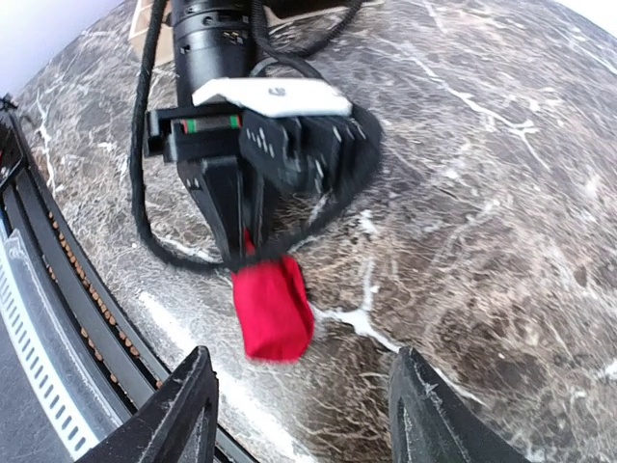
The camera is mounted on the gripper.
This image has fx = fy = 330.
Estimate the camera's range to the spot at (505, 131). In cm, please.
24.3 cm
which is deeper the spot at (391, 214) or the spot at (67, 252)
The spot at (67, 252)
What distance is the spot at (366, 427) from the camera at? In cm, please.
17.5 cm
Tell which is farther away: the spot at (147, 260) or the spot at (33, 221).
The spot at (33, 221)
